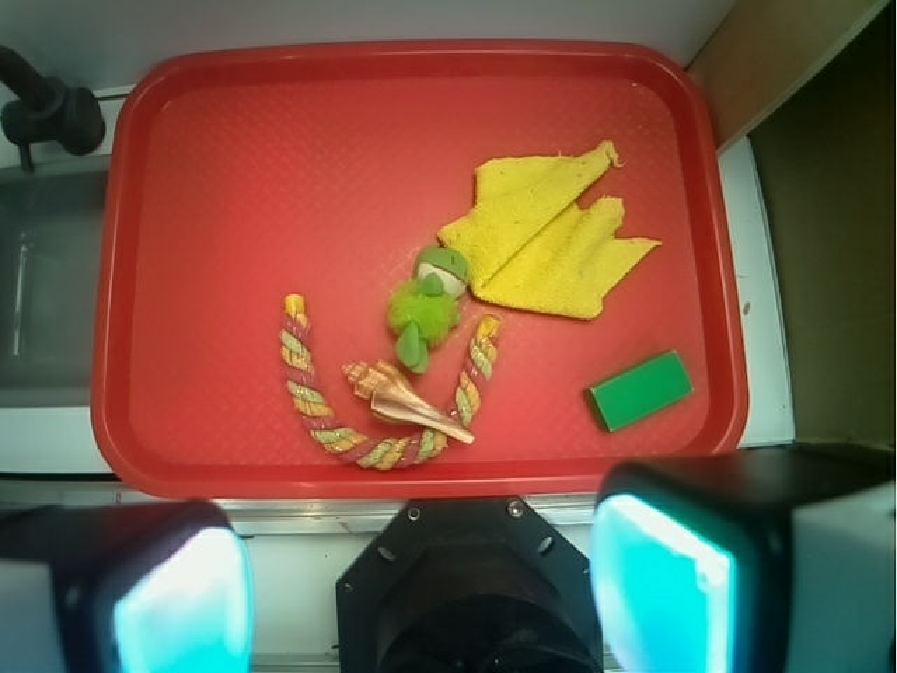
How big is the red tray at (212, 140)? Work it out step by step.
Real size ≈ 40.7 cm
Opposite edges: (101, 277), (730, 263)
Apparent size = √((730 − 101)² + (277 − 263)²) = 629 px
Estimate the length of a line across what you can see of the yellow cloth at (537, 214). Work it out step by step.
Real size ≈ 11.6 cm
Opposite edges: (510, 158), (587, 318)
Apparent size = √((587 − 510)² + (318 − 158)²) = 178 px
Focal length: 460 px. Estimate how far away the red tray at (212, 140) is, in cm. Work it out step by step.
Distance from the camera = focal length × real size ÷ apparent size = 460 × 40.7 ÷ 629 = 29.8 cm
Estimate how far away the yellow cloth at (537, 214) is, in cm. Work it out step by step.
Distance from the camera = focal length × real size ÷ apparent size = 460 × 11.6 ÷ 178 = 30.0 cm
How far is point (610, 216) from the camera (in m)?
0.29
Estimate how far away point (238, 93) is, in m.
0.30
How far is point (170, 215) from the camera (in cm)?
29.5
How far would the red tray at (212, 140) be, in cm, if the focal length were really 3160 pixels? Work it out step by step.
Distance from the camera = focal length × real size ÷ apparent size = 3160 × 40.7 ÷ 629 = 204.5 cm
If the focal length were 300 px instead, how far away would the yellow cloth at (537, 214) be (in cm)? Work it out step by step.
Distance from the camera = focal length × real size ÷ apparent size = 300 × 11.6 ÷ 178 = 19.6 cm
